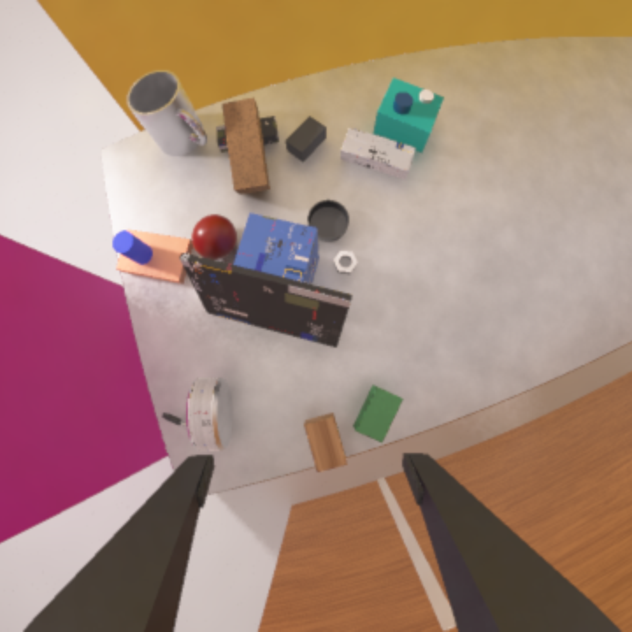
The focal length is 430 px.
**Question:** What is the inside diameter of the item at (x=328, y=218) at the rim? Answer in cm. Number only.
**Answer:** 5.0

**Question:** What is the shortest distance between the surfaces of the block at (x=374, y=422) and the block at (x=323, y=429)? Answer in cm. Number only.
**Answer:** 1.8

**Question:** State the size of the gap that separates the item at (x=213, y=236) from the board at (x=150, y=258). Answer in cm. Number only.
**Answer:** 0.9

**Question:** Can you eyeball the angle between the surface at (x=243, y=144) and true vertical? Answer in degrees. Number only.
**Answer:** 73

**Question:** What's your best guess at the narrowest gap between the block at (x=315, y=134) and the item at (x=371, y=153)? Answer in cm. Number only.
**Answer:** 2.8

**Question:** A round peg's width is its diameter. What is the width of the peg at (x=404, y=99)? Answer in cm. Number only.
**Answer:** 2.4

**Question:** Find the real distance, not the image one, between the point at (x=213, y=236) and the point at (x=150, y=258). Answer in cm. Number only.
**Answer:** 10.1

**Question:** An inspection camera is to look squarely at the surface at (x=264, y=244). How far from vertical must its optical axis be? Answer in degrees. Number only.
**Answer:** 0

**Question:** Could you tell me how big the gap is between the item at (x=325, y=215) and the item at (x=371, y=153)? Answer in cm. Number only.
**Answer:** 6.8

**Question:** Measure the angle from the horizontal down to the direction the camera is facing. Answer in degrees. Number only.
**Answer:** 83

